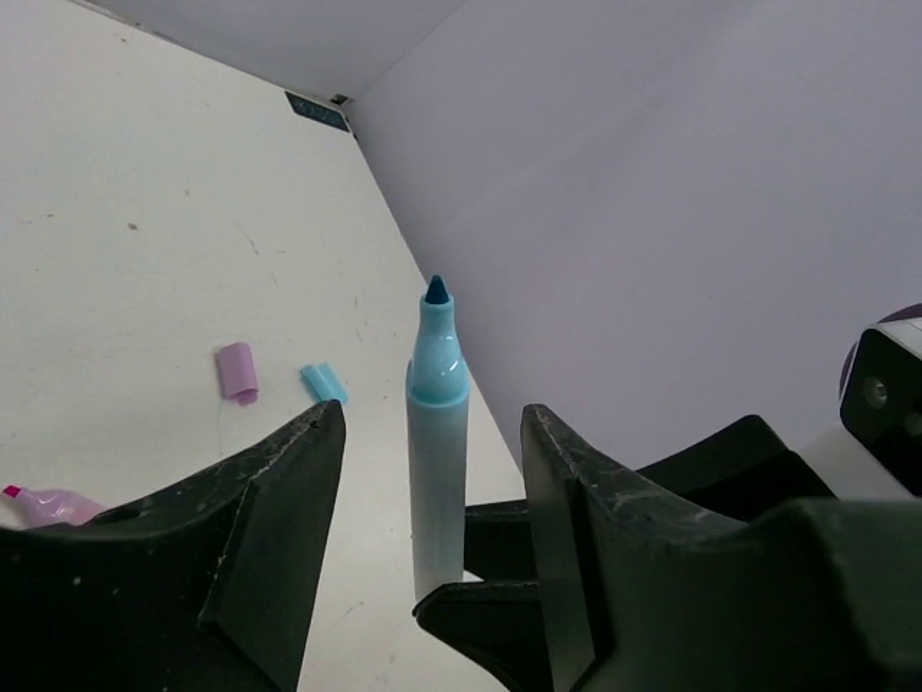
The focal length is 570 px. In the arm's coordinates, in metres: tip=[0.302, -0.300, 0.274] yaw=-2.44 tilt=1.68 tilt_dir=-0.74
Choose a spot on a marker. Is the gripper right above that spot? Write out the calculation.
Marker: at (437, 371)
Spot straight below the gripper: (5, 650)
Error right in the picture: about -0.018 m (measured parallel to the ground, though from here the point appears right of the landing spot)
Error up in the picture: about -0.011 m (measured parallel to the ground, though from here the point appears above the landing spot)
Picture right, in the arm's axes = (cos(yaw), sin(yaw)) = (cos(-2.44), sin(-2.44)) = (-0.764, -0.645)
Picture up, in the arm's axes = (-sin(yaw), cos(yaw)) = (0.645, -0.764)
Move = error right * picture right + error up * picture up = -0.018 * (-0.764, -0.645) + (-0.011) * (0.645, -0.764) = (0.007, 0.020) m
Target = tip + move = (0.302, -0.300) + (0.007, 0.020) = (0.309, -0.280) m
Length of the move = sqrt(0.007^2 + 0.020^2) = 0.021 m
Lined up (within 0.02 m)? 0.021 >= 0.02, so no
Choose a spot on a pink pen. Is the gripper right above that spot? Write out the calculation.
Pink pen: at (46, 508)
Spot straight below the gripper: (5, 650)
Error right in the picture: about -0.021 m (measured parallel to the ground, though from here the point appears right of the landing spot)
Error up in the picture: about 0.059 m
Picture right, in the arm's axes = (cos(yaw), sin(yaw)) = (cos(-2.44), sin(-2.44)) = (-0.764, -0.645)
Picture up, in the arm's axes = (-sin(yaw), cos(yaw)) = (0.645, -0.764)
Move = error right * picture right + error up * picture up = -0.021 * (-0.764, -0.645) + 0.059 * (0.645, -0.764) = (0.054, -0.032) m
Target = tip + move = (0.302, -0.300) + (0.054, -0.032) = (0.356, -0.332) m
Length of the move = sqrt(0.054^2 + (-0.032)^2) = 0.063 m
Lined up (within 0.02 m)? 0.063 >= 0.02, so no
